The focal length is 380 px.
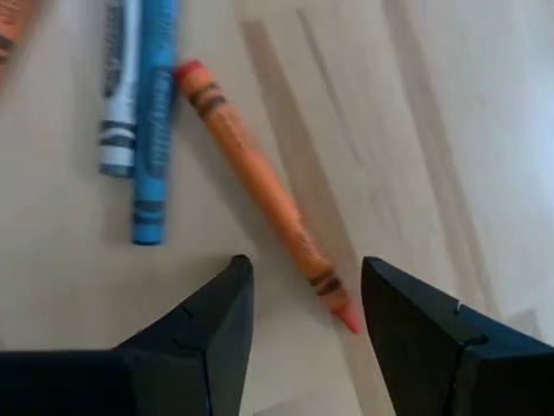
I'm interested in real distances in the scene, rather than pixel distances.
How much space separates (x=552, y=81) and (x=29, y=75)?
15.9 centimetres

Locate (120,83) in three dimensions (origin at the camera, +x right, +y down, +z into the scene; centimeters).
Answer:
(-3.9, -3.1, 9.4)

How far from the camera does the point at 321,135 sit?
0.111 metres

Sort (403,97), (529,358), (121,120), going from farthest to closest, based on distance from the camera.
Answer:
(403,97), (121,120), (529,358)

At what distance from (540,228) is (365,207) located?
2.57 inches

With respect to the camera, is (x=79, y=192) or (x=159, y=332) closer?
(x=159, y=332)

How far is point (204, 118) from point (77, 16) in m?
0.042

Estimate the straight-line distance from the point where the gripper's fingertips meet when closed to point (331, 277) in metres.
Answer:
0.007

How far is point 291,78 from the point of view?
0.355ft

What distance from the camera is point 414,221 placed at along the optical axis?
0.119 meters

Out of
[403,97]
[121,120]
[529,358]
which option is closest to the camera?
[529,358]

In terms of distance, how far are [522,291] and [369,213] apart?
0.211 feet

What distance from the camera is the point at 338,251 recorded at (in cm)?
11.6

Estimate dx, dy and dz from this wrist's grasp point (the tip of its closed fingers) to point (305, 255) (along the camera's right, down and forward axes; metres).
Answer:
(-0.003, -0.004, 0.000)

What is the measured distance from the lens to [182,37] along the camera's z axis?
10.2cm

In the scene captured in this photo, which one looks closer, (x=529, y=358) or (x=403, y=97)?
(x=529, y=358)

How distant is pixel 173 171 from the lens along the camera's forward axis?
0.105m

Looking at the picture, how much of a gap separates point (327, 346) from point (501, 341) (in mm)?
66

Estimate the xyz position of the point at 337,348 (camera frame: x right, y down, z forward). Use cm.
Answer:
(1.9, 4.5, 11.9)

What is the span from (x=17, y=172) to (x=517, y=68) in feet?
0.502

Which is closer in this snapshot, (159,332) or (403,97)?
(159,332)

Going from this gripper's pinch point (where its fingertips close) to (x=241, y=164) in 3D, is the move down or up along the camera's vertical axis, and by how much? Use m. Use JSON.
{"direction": "up", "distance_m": 0.030}

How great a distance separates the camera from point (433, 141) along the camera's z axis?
0.118m

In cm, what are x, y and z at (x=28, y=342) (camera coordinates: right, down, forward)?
(-6.9, 3.7, 10.3)

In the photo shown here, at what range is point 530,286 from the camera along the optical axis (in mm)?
129

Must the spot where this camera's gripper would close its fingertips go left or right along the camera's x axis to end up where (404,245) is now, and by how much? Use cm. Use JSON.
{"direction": "right", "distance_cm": 3.0}

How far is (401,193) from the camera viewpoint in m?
0.118
